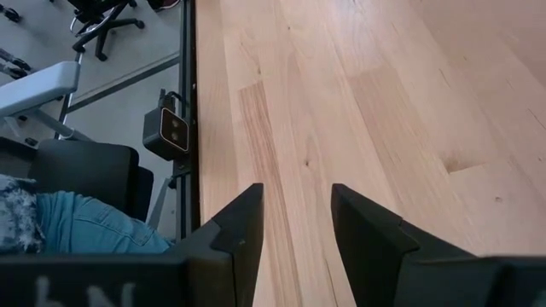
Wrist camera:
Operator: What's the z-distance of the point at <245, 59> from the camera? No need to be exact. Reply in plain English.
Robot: 37 cm or so.
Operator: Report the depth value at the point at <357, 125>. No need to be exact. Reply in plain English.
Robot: 27 cm or so.
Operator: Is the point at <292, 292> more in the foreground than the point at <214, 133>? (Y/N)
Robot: Y.
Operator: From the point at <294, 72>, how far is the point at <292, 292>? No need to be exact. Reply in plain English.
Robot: 24 cm
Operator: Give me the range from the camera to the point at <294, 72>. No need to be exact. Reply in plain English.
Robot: 33 cm, roughly.
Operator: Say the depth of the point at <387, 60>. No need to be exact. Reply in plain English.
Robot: The camera is 29 cm from the point at <387, 60>.
